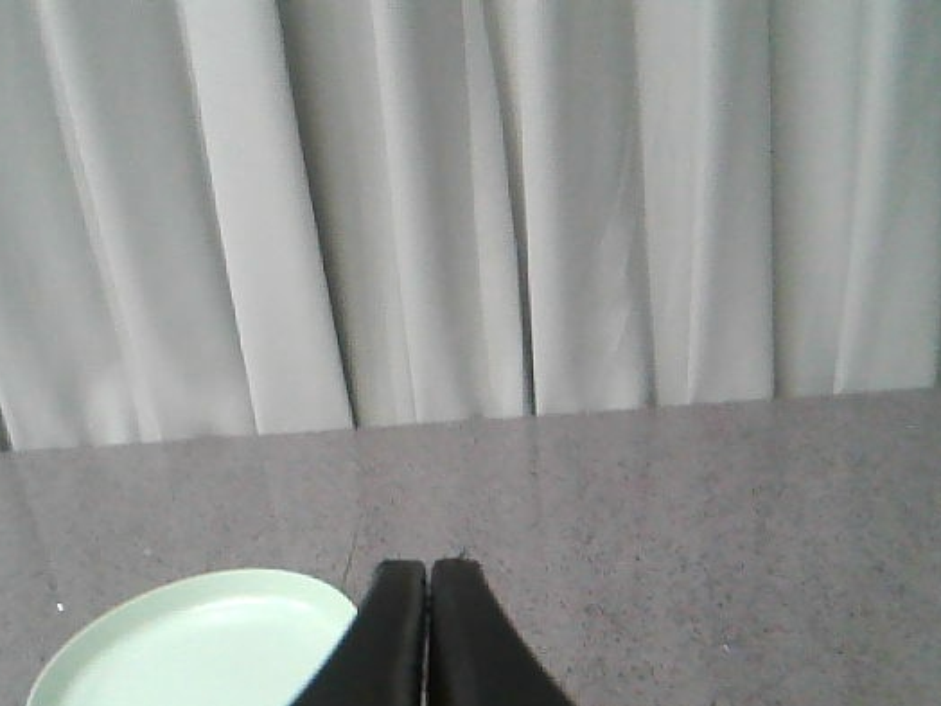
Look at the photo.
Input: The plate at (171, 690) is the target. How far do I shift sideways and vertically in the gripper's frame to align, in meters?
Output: left 0.138 m, down 0.255 m
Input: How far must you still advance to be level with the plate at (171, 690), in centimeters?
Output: 30.0 cm
